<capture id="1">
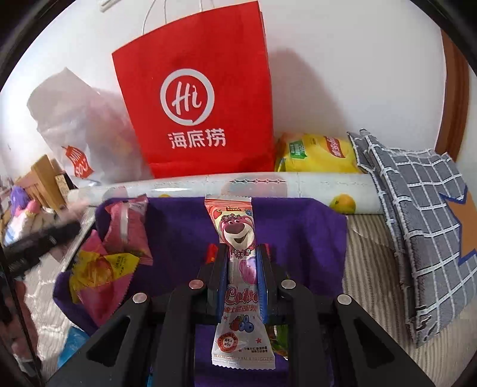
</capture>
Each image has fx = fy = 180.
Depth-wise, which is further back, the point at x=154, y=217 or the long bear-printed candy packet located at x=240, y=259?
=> point at x=154, y=217
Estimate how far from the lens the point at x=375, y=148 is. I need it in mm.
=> 190
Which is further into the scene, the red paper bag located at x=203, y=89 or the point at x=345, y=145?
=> point at x=345, y=145
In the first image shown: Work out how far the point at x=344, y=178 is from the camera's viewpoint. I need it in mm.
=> 222
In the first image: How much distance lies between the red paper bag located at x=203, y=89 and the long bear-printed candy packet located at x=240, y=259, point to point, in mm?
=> 205
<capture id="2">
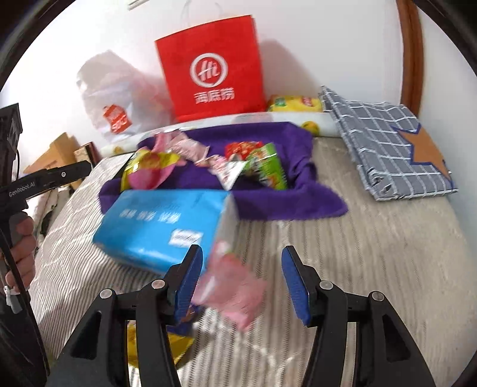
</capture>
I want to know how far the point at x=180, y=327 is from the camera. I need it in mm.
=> 129
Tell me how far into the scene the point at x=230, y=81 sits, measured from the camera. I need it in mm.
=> 334
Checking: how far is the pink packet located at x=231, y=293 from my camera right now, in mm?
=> 128
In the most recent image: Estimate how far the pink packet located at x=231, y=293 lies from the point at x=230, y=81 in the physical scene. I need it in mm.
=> 391
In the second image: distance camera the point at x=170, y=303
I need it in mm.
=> 63
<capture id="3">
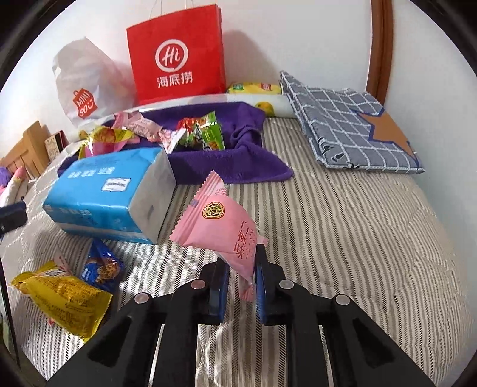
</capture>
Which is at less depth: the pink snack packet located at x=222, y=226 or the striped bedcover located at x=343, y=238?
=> pink snack packet
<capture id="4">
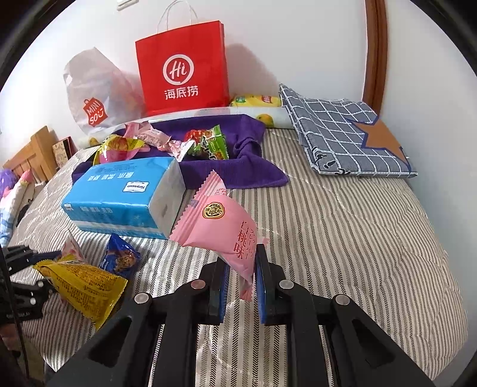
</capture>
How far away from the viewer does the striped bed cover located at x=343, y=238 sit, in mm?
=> 179
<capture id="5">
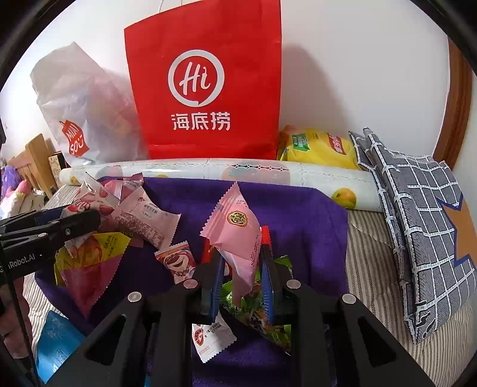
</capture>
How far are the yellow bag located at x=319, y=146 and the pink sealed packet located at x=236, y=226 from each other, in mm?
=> 232
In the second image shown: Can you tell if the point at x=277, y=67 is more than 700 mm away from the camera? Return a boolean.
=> False
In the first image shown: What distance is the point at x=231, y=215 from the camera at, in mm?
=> 131
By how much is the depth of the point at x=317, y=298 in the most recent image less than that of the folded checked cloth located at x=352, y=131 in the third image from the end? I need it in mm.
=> 200
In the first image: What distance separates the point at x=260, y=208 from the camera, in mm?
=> 221
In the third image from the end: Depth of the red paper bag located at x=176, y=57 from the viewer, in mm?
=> 295
